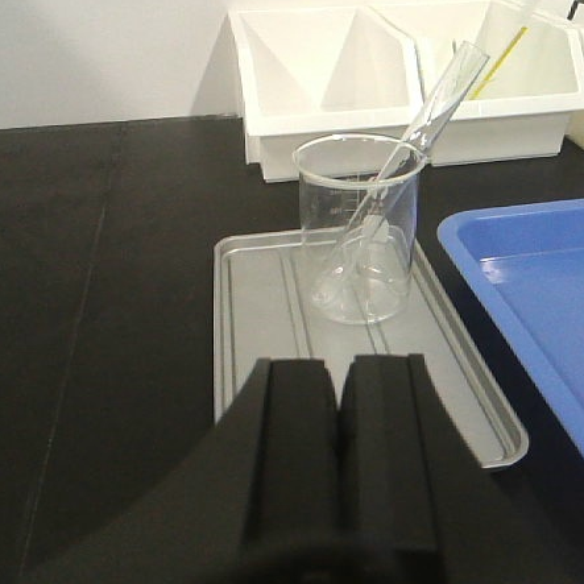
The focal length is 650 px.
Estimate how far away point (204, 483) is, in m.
0.078
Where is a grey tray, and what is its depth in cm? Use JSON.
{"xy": [261, 317], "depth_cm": 40.5}
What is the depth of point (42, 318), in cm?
41.2
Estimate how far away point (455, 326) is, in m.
0.385
